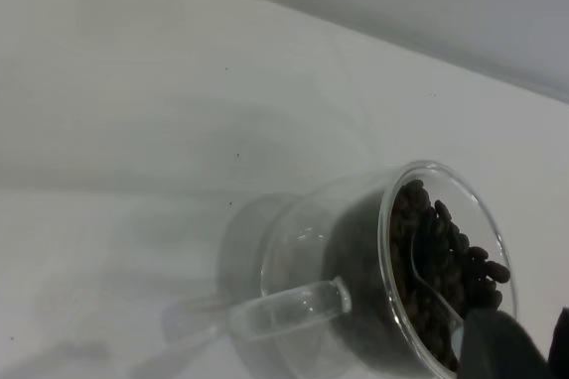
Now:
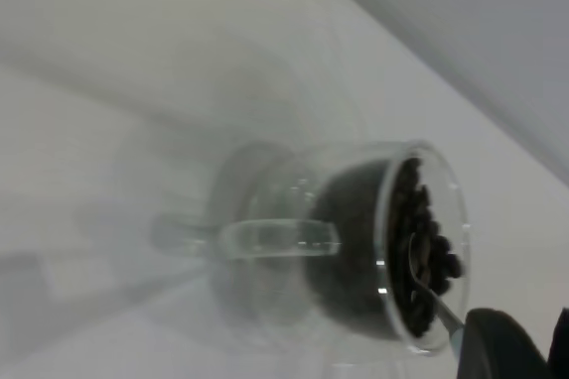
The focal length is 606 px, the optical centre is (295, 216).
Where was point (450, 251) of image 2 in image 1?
[487, 259]
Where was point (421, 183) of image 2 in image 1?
[432, 200]
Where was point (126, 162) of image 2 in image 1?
[118, 267]
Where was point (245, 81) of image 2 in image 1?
[229, 142]
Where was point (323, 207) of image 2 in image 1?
[331, 257]
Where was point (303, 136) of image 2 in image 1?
[306, 175]
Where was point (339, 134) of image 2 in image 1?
[346, 160]
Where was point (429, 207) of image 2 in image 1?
[450, 222]
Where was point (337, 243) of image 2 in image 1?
[348, 298]
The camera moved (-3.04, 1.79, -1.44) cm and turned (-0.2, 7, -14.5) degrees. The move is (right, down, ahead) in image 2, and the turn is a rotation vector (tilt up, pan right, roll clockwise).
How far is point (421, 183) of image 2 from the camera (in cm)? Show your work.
Same point in image 1: (432, 200)
Lens distortion: small
Without the rotation = (432, 200) rotated by (0.2, -7, 14.5) degrees = (357, 223)
Disparity in x = 357 - 421 = -64 px
Pixels from centre = 357 - 295 = 62 px
Depth = (focal length * move right - pixels from centre * move ahead) / disparity = (606 * (-3.04) - 62 * (-1.44)) / (-64) = (-1842.24 - (-89.28)) / (-64) = -1752.96 / (-64) = 27.4 cm
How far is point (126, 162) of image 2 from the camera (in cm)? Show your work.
Same point in image 1: (118, 267)
Lens distortion: small
Without the rotation = (118, 267) rotated by (0.2, -7, 14.5) degrees = (28, 210)
Disparity in x = 28 - 126 = -98 px
Pixels from centre = 28 - 295 = -267 px
Depth = (focal length * move right - pixels from centre * move ahead) / disparity = (606 * (-3.04) - (-267) * (-1.44)) / (-98) = (-1842.24 - 384.48) / (-98) = -2226.72 / (-98) = 22.7 cm
